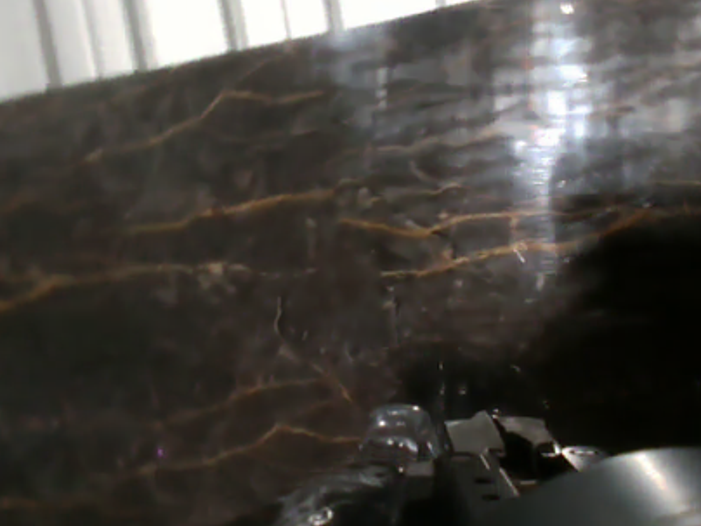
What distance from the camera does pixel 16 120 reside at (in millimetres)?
362

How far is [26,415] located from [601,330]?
27.0 centimetres

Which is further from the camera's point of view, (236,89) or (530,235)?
(236,89)

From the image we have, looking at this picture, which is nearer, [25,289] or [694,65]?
[694,65]

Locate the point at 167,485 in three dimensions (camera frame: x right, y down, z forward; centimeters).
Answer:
(-8.5, 10.3, 36.6)

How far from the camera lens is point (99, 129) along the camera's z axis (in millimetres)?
351

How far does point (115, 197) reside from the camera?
35.4 cm

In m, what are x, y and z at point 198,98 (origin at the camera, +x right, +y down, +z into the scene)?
(-0.065, -0.070, 0.336)

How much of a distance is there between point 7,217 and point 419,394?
0.208m

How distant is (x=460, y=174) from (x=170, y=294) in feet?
0.459

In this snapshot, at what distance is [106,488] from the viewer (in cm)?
37.6

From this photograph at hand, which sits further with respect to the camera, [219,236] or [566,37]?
[219,236]

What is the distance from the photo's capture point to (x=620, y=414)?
0.304 meters

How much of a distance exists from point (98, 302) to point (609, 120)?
235mm

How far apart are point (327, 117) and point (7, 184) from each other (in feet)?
0.521

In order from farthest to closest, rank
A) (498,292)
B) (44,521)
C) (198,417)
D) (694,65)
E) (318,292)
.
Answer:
(44,521) > (198,417) > (318,292) > (498,292) > (694,65)

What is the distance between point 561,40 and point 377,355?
0.471 ft

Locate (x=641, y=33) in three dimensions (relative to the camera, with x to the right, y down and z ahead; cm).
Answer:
(10.5, -8.3, 28.5)

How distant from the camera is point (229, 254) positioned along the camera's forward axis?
342 millimetres

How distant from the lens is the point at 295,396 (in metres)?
0.342

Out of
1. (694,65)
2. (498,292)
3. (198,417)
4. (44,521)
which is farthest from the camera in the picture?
(44,521)

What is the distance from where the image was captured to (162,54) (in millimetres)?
341

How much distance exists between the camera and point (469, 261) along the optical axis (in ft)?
1.027
